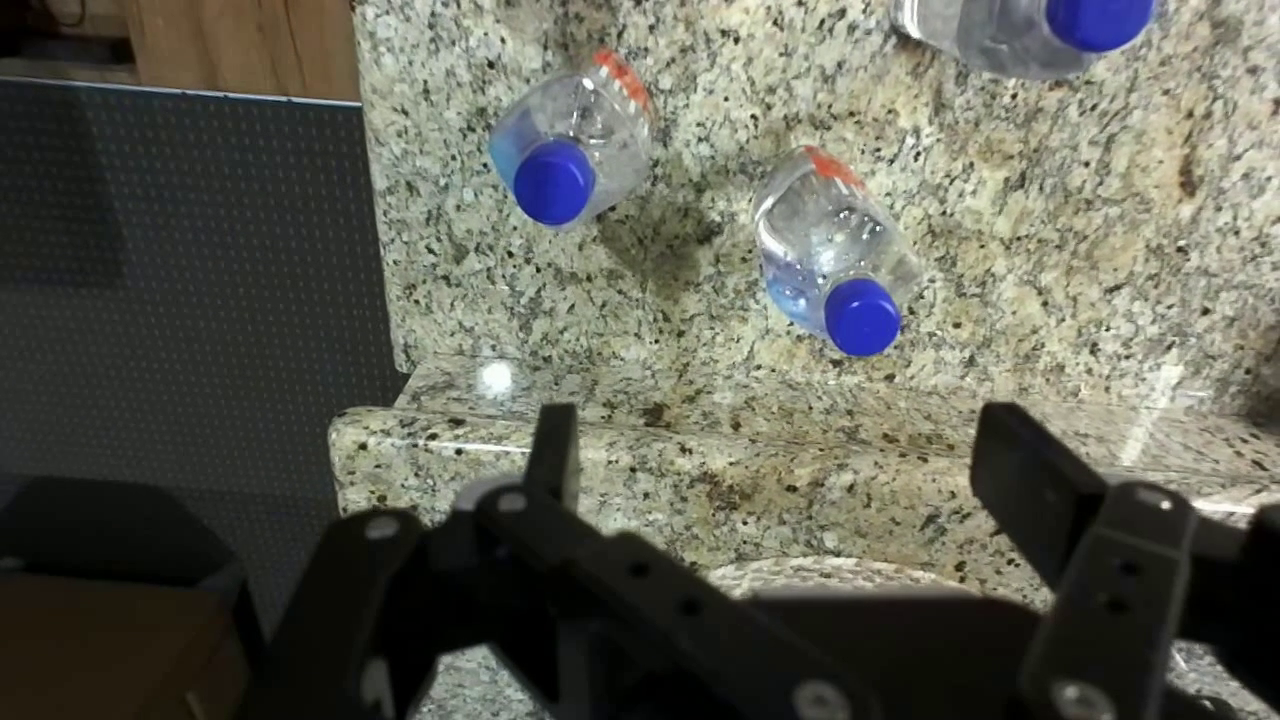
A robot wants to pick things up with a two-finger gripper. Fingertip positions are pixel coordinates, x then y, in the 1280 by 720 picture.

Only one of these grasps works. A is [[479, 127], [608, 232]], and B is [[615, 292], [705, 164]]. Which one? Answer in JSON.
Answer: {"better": "A", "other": "misses"}

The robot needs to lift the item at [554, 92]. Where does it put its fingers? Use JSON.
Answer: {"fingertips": [[475, 141], [620, 218]]}

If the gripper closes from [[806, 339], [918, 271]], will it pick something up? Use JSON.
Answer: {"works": true}

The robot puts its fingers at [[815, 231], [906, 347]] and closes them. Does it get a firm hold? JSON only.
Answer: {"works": true}

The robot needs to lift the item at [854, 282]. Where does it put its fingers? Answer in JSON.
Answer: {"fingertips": [[788, 335], [931, 274]]}

